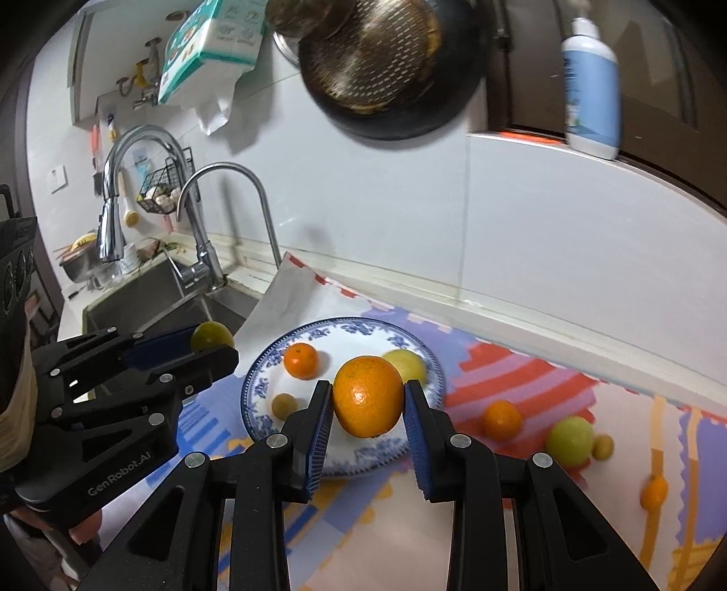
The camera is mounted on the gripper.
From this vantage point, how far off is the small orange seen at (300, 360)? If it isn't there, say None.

11.7 inches

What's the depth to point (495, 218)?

10.3 inches

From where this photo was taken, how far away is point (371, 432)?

4.2 inches

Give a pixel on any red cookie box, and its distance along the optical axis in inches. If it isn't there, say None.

None

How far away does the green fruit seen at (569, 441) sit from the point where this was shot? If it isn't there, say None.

7.0 inches

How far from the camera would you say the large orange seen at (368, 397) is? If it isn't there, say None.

4.1 inches

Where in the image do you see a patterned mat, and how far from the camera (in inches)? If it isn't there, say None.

(523, 378), 11.2 inches

